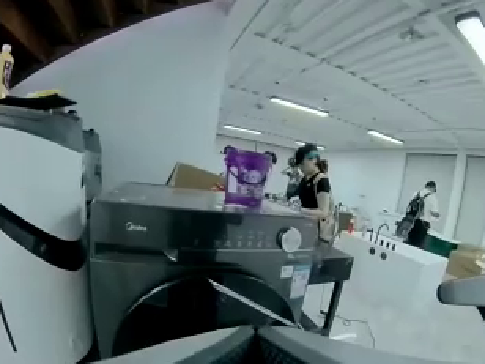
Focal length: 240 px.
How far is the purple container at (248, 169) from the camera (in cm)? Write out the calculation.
True span: about 12.5 cm
Edge pixels: (227, 175), (264, 181)
Span in pixels = sqrt((264 - 227)^2 + (181 - 175)^2) = 37 px
Distance = focal length * true span / span in pixels = 240 * 12.5 / 37 = 81.1 cm
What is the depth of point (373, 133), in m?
5.18
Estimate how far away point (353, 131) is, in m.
5.30
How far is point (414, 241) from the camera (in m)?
3.43
